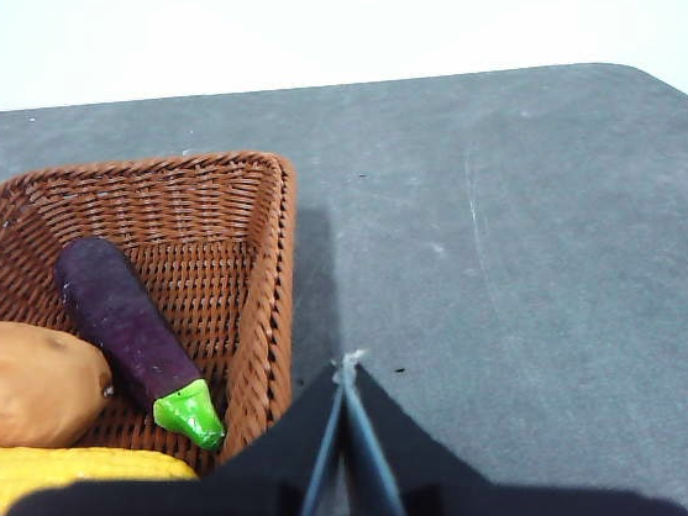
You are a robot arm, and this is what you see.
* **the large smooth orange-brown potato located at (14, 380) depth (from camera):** 8 inches
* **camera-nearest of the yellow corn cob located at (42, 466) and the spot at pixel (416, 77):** the yellow corn cob located at (42, 466)
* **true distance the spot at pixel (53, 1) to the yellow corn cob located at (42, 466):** 25 inches
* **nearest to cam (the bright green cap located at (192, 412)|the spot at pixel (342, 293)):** the bright green cap located at (192, 412)
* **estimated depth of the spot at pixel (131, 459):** 8 inches
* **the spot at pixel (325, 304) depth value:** 14 inches
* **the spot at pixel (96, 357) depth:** 9 inches
